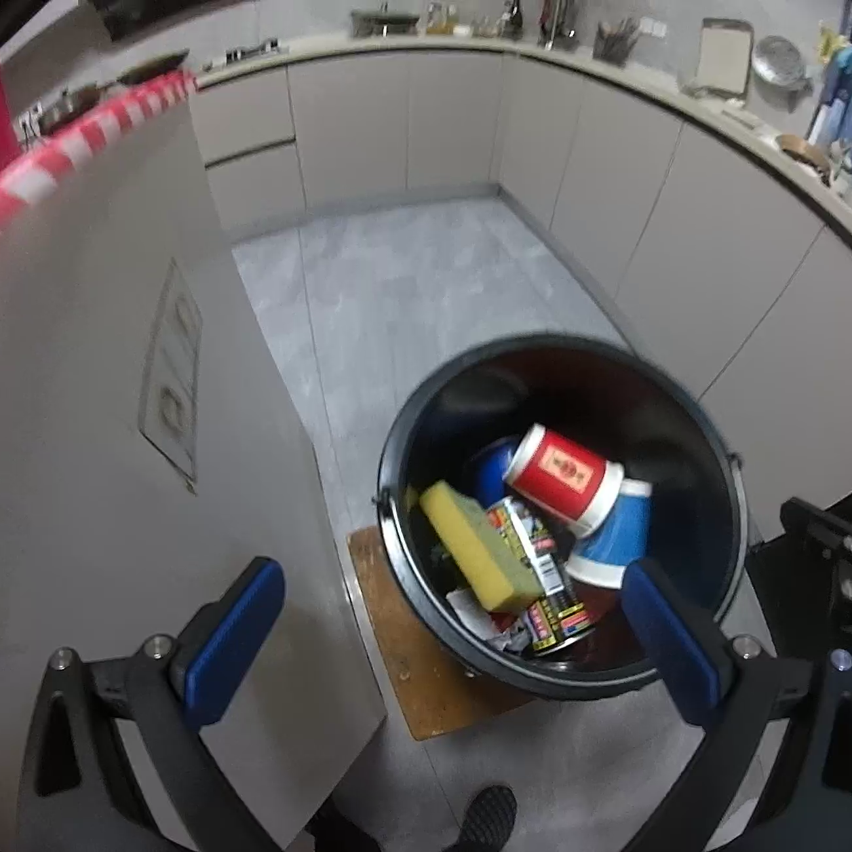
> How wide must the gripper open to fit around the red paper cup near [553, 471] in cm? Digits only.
5.7
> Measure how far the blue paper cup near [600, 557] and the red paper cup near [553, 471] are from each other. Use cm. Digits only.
8.2
